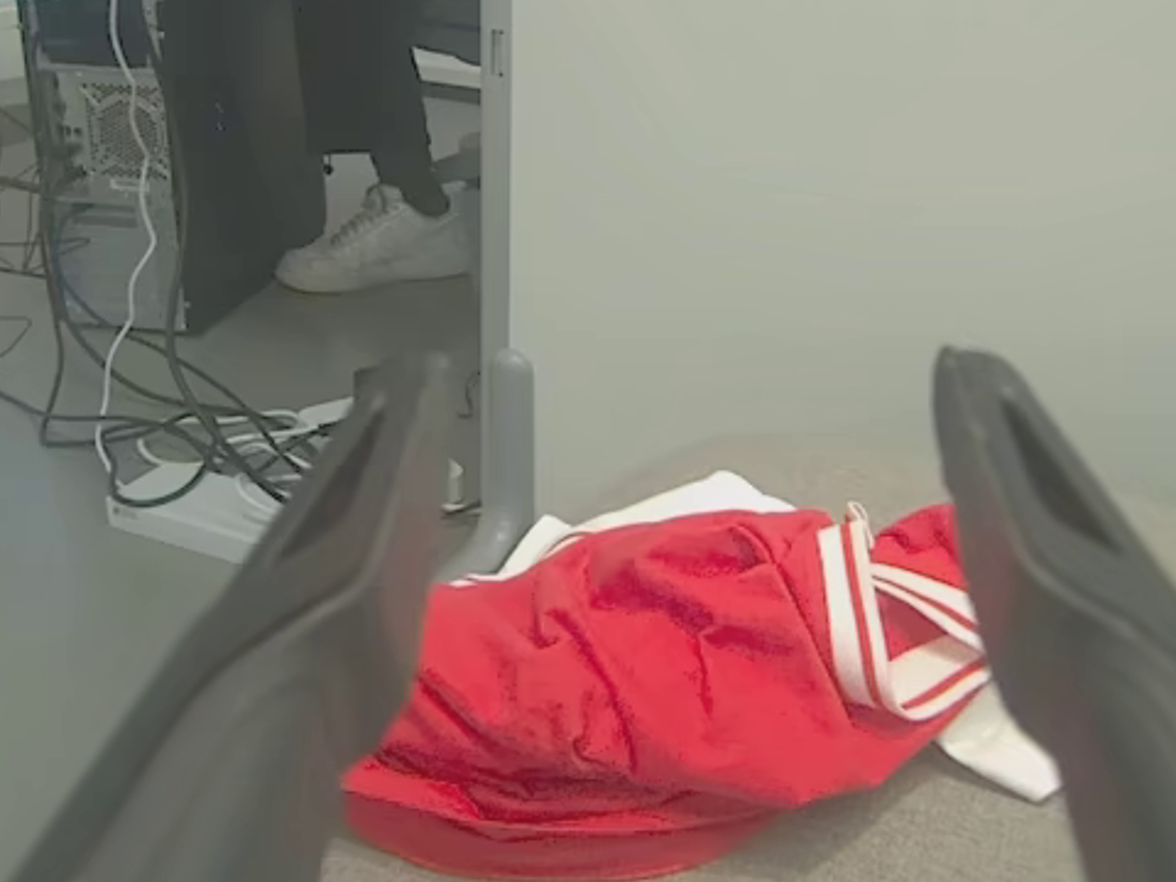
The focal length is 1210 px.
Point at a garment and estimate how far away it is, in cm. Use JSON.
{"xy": [667, 677], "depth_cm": 34.8}
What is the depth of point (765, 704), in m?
0.342
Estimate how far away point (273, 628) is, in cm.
7.4
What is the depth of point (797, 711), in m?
0.344
